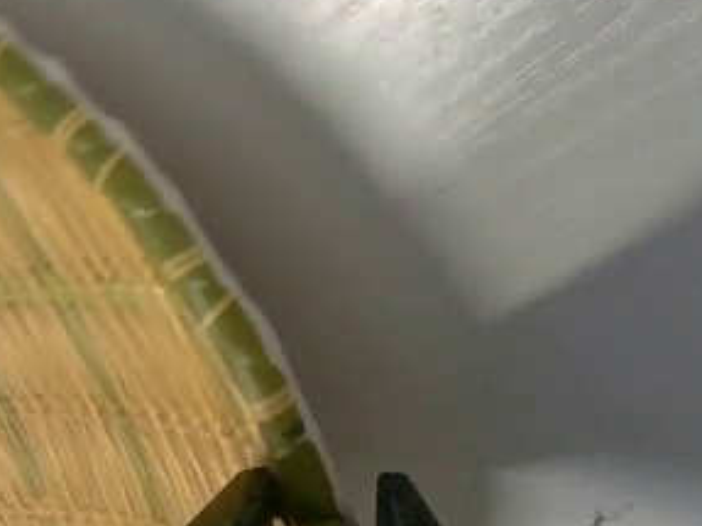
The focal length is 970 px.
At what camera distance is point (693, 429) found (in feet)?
0.405

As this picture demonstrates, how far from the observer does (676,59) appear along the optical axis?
99mm

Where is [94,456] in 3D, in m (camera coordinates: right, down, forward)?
(-0.052, 0.039, 0.190)

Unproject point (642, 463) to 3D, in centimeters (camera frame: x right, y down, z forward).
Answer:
(4.1, 2.8, 13.2)

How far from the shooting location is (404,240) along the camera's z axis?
134mm

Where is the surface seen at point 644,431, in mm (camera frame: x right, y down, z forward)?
(40, 23, 128)

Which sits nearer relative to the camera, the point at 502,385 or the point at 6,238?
the point at 502,385

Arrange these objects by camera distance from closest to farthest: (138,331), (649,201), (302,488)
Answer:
(649,201)
(302,488)
(138,331)

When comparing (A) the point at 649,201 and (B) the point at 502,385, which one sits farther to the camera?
(B) the point at 502,385

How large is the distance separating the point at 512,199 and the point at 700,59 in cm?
3.0

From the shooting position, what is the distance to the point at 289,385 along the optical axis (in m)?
0.140

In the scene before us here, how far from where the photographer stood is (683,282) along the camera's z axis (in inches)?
4.43

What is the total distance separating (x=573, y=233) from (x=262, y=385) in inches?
1.94

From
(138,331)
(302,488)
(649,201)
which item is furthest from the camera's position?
(138,331)

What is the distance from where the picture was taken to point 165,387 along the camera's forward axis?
0.165 metres

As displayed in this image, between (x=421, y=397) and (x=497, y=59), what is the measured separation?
0.195ft

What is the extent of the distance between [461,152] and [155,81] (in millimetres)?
50

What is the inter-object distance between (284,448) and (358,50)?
5.7 cm

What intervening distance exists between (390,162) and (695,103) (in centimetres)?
4.1

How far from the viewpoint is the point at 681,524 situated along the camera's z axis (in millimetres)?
134

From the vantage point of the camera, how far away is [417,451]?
0.159m

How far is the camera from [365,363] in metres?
0.154

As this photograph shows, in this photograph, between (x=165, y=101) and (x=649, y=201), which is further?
(x=165, y=101)
